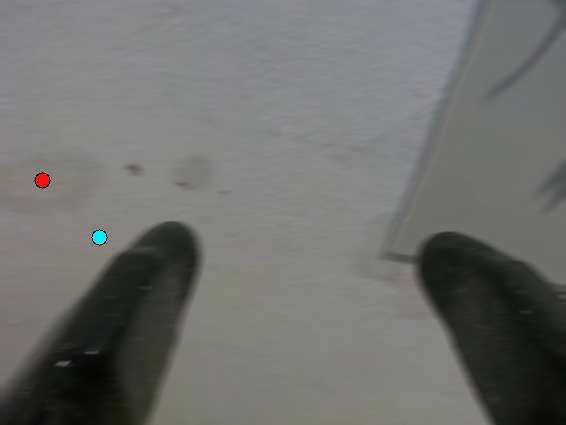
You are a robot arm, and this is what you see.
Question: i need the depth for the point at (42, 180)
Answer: It's 24.8 cm away.

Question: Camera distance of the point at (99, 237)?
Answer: That's 26.7 cm.

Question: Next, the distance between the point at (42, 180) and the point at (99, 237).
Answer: About 5.5 cm apart.

